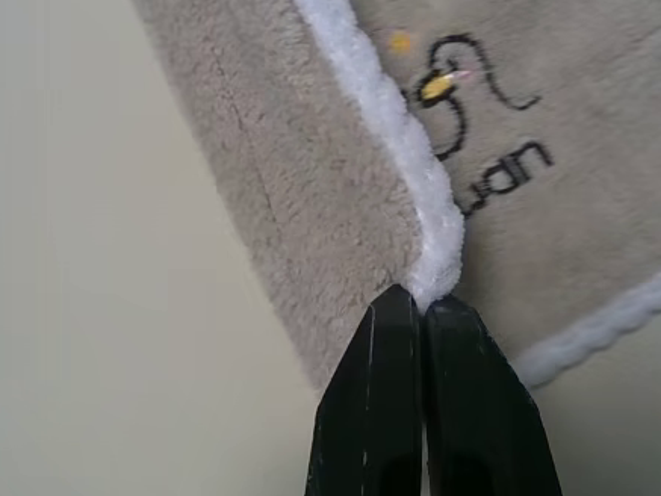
Estimate the distance from the camera to the spot at (18,410).
A) 0.440 m
B) 0.217 m
C) 0.152 m
D) 0.309 m
C)
does the spot at (177,342) exceed 0.3 m in distance from the camera
A) Yes
B) No
B)
Is the spot at (254,424) farther from the camera than the spot at (490,424), or is it the other way around?
A) the spot at (490,424)
B) the spot at (254,424)
B)
